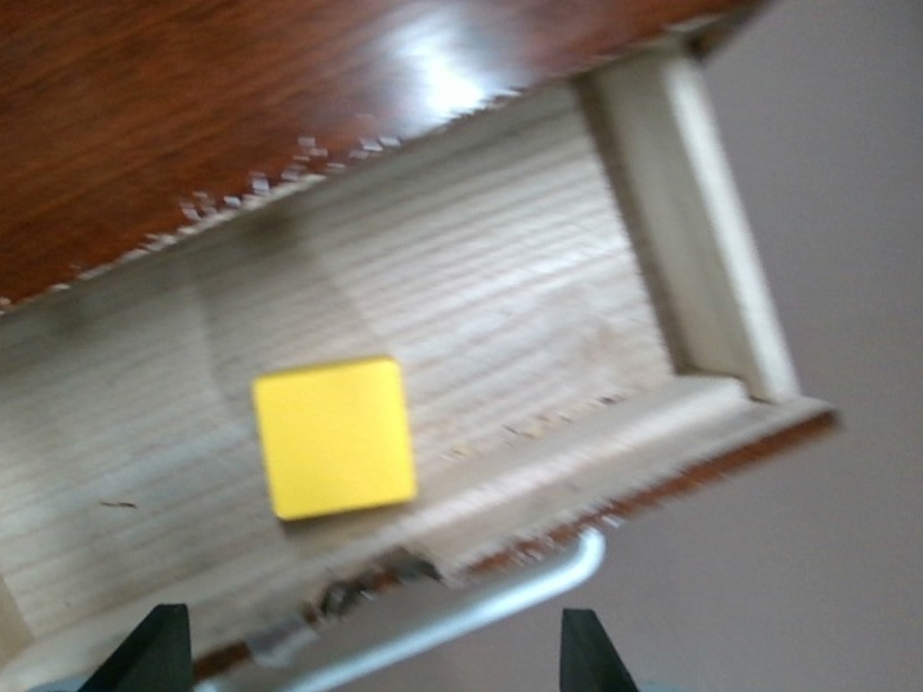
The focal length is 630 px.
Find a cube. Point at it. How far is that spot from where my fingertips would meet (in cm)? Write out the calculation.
Where the fingertips would meet: pixel (382, 624), depth ≈ 16.4 cm
Cube: pixel (335, 439), depth ≈ 21.8 cm
Forward = object depth - fingertip depth = 21.8 - 16.4 = 5.4 cm
Right of the fingertips ≈ -2.0 cm
Down from the fingertips ≈ -4.4 cm
Straight-line distance = √(forward² + right² + down²) = √(5.4² + (-2.0)² + (-4.4)²) = 7.2 cm
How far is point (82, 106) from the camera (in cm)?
16.2
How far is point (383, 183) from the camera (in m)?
0.253
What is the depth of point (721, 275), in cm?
22.5
